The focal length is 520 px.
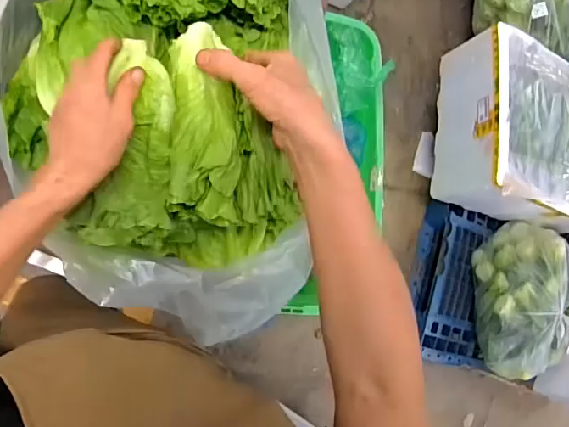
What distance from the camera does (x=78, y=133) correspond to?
0.379m

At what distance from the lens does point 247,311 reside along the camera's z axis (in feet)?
1.656

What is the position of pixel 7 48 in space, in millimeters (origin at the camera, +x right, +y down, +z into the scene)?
(-314, -191, 519)

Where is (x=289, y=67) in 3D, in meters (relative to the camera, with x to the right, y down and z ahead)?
(0.007, -0.122, 0.439)

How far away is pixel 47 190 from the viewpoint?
366mm

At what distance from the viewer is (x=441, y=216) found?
1.614m

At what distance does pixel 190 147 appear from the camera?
43.4 cm

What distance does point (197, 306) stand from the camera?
1.695ft

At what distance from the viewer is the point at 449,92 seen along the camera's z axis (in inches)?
60.05

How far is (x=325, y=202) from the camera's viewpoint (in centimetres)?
41.4

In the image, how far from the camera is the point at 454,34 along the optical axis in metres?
1.831

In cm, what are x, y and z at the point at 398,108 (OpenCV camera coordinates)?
(39.7, -33.1, 172.1)
